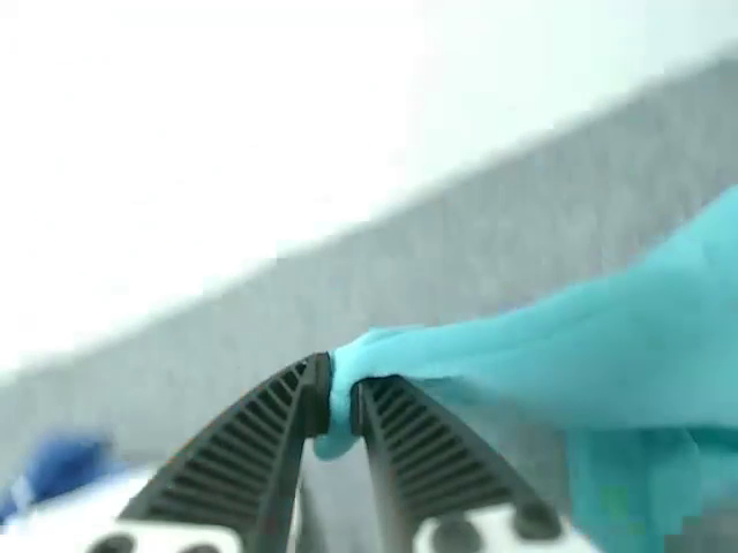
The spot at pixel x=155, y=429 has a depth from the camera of 16 inches.
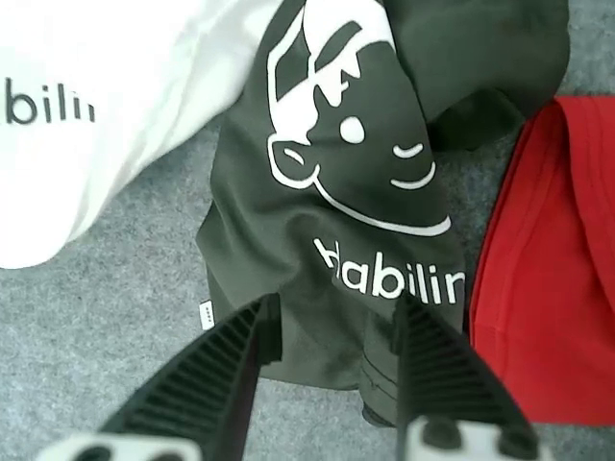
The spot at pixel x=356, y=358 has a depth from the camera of 8 inches.
